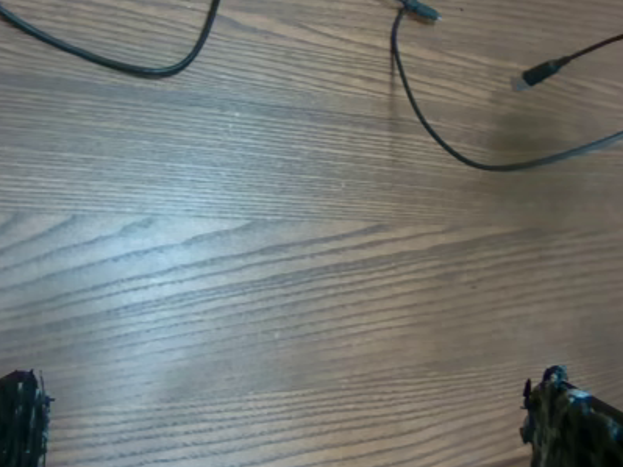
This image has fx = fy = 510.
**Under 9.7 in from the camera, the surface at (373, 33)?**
no

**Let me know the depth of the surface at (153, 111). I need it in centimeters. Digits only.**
34.7

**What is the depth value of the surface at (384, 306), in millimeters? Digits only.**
400

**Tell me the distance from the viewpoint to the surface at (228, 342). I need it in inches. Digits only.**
13.6

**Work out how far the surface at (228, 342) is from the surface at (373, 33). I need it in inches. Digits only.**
11.2

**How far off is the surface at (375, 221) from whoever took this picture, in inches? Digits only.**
16.1

